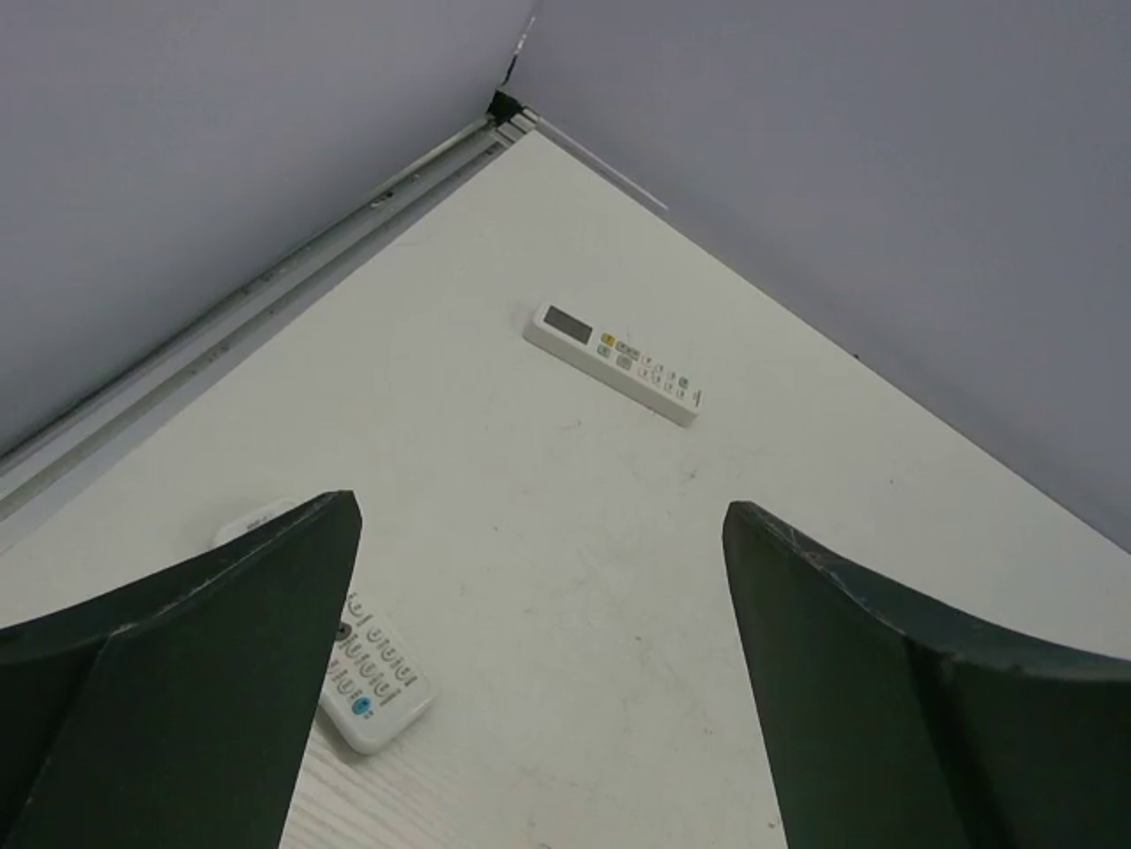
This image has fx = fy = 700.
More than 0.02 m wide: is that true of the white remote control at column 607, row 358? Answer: yes
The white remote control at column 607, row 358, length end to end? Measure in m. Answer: ~0.146 m
